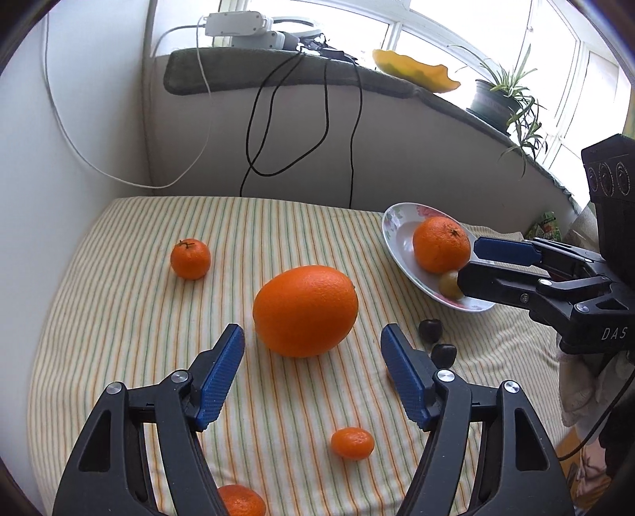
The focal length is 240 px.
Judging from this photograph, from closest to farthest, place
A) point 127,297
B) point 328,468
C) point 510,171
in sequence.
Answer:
point 328,468 < point 127,297 < point 510,171

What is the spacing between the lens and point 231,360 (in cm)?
9.6

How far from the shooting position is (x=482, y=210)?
56.6cm

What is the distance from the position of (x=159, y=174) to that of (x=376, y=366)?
476mm

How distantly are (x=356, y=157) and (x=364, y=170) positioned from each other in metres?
0.034

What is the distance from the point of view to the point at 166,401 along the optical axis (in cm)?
5.8

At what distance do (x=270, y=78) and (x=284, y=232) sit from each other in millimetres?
256

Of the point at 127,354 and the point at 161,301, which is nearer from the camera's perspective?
the point at 127,354

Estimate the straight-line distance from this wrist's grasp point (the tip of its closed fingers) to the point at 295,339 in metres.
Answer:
0.028

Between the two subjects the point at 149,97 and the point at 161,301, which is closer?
the point at 161,301

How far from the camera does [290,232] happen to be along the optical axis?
27.0 cm

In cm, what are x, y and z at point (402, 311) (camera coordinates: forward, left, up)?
(23.1, -9.0, -4.8)

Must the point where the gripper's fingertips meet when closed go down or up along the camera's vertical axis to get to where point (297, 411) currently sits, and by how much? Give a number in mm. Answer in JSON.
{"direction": "down", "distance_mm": 69}

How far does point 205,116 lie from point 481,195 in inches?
26.30

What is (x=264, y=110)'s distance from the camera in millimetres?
332

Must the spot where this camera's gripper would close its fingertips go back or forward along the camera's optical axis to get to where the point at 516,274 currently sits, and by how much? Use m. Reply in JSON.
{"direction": "back", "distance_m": 0.042}

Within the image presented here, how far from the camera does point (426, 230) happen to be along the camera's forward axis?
0.819 ft

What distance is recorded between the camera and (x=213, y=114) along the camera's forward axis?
32.2 centimetres

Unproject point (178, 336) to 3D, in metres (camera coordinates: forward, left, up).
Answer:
(0.166, 0.106, -0.058)

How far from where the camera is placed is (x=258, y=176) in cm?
42.2

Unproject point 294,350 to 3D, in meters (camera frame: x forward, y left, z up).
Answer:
(0.157, 0.012, -0.058)

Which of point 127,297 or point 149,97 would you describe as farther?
point 149,97

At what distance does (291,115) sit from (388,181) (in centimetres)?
24.4

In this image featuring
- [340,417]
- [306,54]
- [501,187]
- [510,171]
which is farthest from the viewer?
[501,187]

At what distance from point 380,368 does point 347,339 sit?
0.126 ft

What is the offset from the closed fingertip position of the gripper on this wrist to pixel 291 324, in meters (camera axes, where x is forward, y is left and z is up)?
(0.019, 0.013, -0.004)

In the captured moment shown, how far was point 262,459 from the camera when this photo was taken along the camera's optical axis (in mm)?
120
